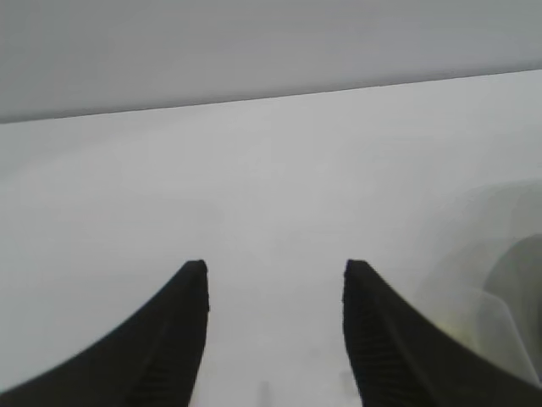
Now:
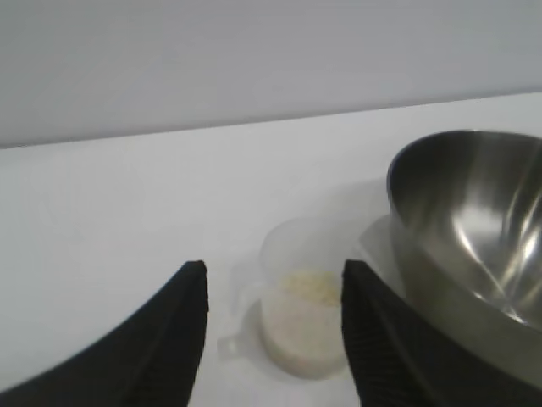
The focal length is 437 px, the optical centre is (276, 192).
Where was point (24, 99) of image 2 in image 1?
[148, 64]
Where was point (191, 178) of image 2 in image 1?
[313, 163]
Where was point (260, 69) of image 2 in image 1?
[398, 30]
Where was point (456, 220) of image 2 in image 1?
out of view
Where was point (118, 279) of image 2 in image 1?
[248, 288]
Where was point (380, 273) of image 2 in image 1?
[514, 313]
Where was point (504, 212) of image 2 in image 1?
out of view
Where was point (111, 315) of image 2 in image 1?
[243, 329]
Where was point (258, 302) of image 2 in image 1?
hidden
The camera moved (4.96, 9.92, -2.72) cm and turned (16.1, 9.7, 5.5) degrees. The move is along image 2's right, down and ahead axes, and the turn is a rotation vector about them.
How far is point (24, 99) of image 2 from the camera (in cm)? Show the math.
Match in image 1: (148, 64)
Lens distortion: small
Corrected for the turn = (148, 64) rotated by (-16.1, -9.7, -5.5) degrees = (63, 203)
Shift in y = 203 - 99 = 104 px
Pixels from centre = 203 - 192 = 11 px
Depth = (focal length * move down - pixels from centre * move ahead) / shift = (437 * 9.92 - 11 * (-2.72)) / 104 = (4335.04 - (-29.92)) / 104 = 4364.96 / 104 = 42.0 cm
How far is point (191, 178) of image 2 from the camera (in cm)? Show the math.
Match in image 1: (313, 163)
Lens distortion: small
Corrected for the turn = (313, 163) rotated by (-16.1, -9.7, -5.5) degrees = (241, 288)
Shift in y = 288 - 178 = 110 px
Pixels from centre = 288 - 192 = 96 px
Depth = (focal length * move down - pixels from centre * move ahead) / shift = (437 * 9.92 - 96 * (-2.72)) / 110 = (4335.04 - (-261.12)) / 110 = 4596.16 / 110 = 41.8 cm
